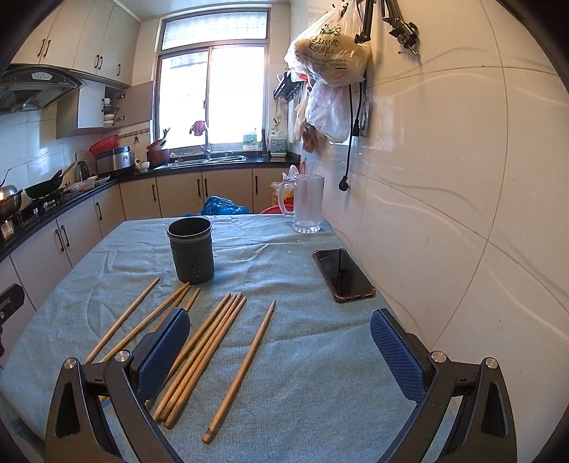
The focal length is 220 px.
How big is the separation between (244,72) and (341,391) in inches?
92.86

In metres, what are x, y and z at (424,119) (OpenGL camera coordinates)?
(0.311, 0.273, -0.335)

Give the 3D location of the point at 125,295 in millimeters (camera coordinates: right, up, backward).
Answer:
(-289, -91, -325)

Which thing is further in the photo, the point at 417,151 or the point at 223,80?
the point at 223,80

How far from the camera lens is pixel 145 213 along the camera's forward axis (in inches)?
58.63

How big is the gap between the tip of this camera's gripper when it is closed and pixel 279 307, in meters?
0.216

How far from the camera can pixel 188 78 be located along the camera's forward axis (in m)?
1.545

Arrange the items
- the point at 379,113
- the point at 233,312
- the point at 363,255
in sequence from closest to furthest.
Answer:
1. the point at 233,312
2. the point at 379,113
3. the point at 363,255

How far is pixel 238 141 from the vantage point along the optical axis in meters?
1.914

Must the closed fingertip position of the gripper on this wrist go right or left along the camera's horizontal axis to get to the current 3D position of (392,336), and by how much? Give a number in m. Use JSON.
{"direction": "right", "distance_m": 0.050}

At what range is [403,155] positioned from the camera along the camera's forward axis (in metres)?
0.437

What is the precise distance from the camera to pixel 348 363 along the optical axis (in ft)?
0.794

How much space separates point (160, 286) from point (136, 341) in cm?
13.2

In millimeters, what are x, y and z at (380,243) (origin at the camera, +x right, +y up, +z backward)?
(287, 8, -581)

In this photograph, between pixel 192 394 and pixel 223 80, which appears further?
pixel 223 80

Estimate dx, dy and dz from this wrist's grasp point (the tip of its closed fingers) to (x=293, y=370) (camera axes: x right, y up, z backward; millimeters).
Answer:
(15, -114, -105)

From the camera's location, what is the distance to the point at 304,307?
33.9cm

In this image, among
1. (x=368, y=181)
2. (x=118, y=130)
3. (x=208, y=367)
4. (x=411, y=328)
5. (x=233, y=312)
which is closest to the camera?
(x=208, y=367)

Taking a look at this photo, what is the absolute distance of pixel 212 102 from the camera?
1701 mm

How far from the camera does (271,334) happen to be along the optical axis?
0.945 feet

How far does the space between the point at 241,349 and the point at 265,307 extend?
89mm

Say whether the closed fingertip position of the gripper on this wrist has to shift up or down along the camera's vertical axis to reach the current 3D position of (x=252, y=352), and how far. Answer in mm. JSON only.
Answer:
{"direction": "down", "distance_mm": 98}

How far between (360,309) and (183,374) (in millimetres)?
281

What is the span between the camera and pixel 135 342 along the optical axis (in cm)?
24.2

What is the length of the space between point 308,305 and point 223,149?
1950mm

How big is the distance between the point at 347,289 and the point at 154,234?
20.79 inches
